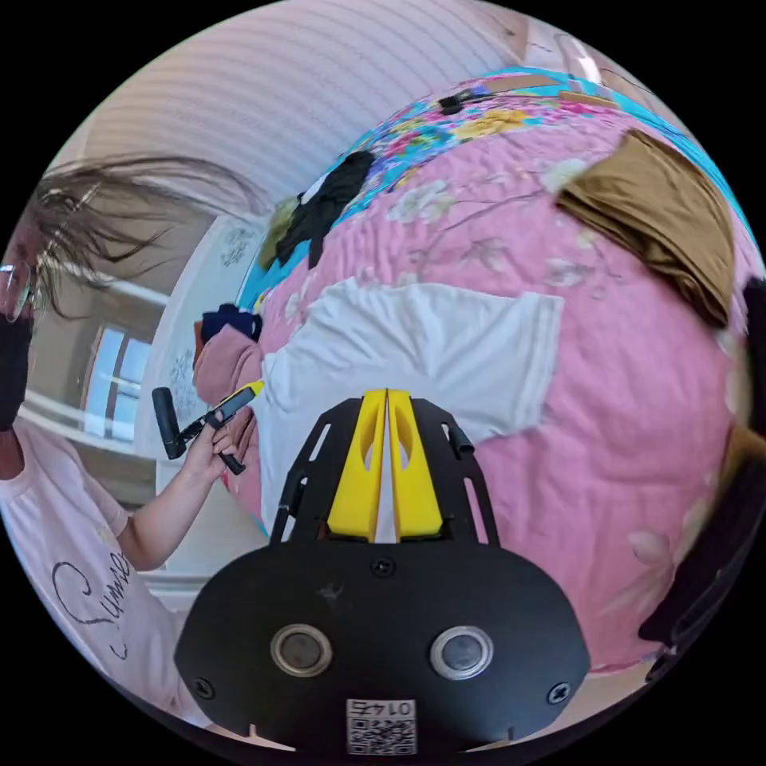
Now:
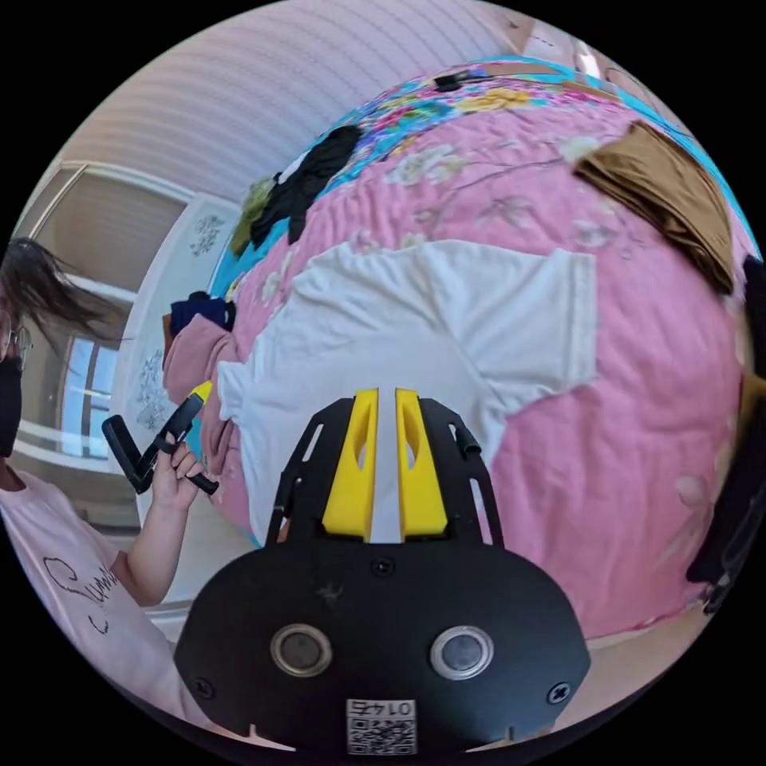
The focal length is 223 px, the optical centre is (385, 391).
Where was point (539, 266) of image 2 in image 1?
[508, 309]
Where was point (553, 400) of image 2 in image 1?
[504, 439]
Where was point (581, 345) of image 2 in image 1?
[532, 389]
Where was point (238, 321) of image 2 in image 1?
[264, 333]
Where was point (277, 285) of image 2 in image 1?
[297, 306]
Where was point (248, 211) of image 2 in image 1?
[274, 228]
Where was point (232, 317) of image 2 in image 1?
[258, 329]
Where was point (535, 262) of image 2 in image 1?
[504, 306]
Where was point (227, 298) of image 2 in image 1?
[254, 310]
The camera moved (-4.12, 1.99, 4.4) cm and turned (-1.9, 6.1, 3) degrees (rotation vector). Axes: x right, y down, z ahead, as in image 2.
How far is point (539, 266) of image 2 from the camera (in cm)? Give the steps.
Match in image 1: (508, 309)
Lens distortion: too large to triangulate
Estimated depth ~ 14.7 cm
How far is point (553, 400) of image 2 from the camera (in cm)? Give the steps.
Match in image 1: (504, 439)
Lens distortion: too large to triangulate
Estimated depth ~ 13.0 cm
